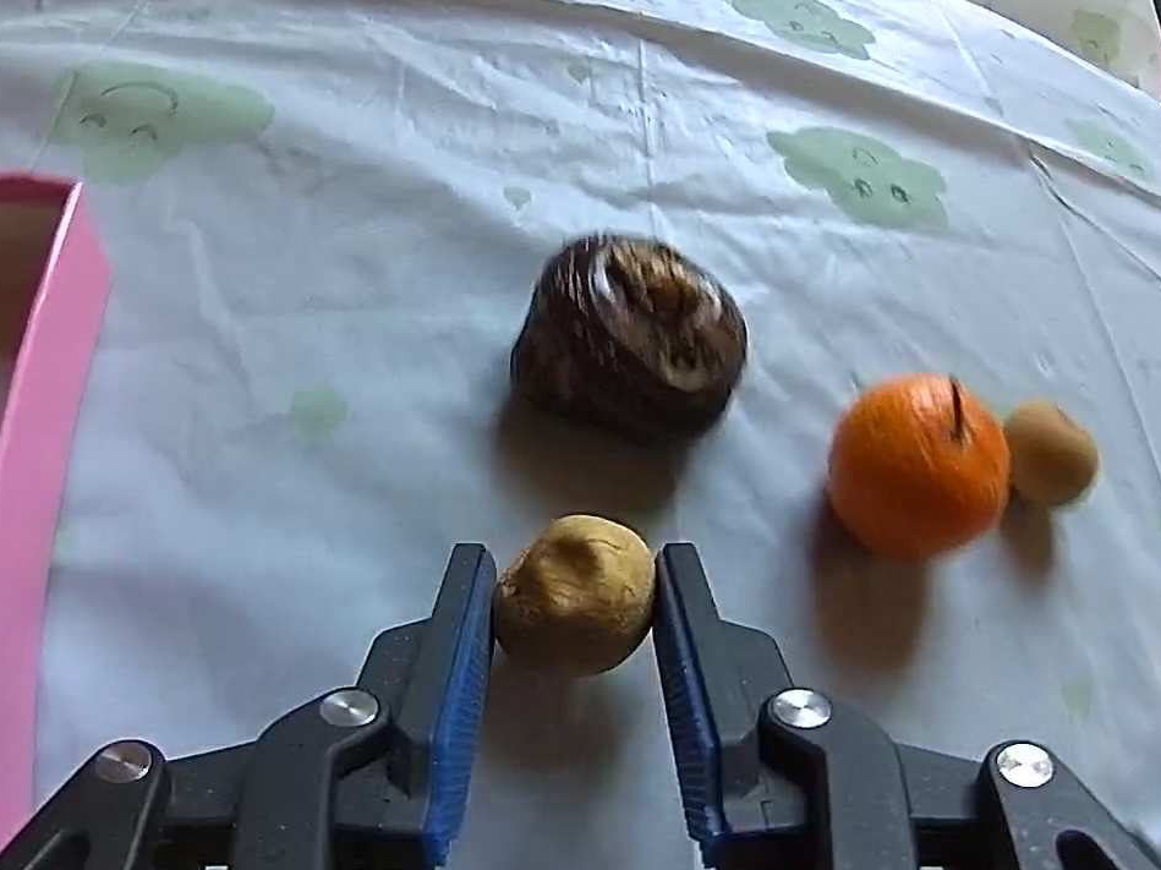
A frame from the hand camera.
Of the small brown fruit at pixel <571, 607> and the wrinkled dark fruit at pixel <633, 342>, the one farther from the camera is the wrinkled dark fruit.
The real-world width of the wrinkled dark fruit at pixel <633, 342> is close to 4 cm.
